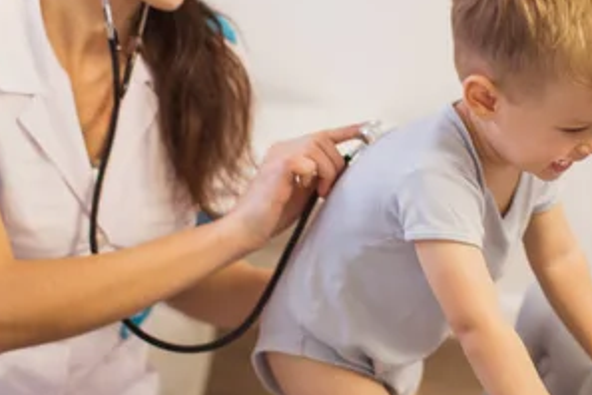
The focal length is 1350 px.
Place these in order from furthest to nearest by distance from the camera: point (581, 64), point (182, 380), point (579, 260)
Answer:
1. point (182, 380)
2. point (579, 260)
3. point (581, 64)

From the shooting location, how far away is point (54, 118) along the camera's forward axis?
1.44m

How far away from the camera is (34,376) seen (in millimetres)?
1490

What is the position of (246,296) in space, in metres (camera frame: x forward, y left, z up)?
(1.61, 0.06, -0.12)

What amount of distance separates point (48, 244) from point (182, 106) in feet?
0.71

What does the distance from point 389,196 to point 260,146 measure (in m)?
1.03

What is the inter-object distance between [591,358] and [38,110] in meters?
0.66

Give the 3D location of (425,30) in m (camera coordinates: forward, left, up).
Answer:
(2.43, -0.24, 0.30)

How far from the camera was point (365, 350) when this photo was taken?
133 cm

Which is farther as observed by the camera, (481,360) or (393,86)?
(393,86)

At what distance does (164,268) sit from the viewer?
1.37 metres

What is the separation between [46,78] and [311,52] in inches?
44.5

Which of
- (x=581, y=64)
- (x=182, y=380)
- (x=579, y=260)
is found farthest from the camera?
(x=182, y=380)

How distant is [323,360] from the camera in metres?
1.35

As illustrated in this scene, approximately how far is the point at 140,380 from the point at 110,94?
356 millimetres

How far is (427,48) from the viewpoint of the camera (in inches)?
96.2

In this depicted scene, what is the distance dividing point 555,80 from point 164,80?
1.65ft

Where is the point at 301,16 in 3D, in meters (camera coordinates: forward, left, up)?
(2.49, -0.01, 0.34)

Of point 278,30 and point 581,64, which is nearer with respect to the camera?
point 581,64

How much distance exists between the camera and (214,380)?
2.64m

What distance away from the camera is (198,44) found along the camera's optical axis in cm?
154

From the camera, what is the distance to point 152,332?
2118 millimetres

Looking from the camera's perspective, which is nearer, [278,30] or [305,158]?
[305,158]
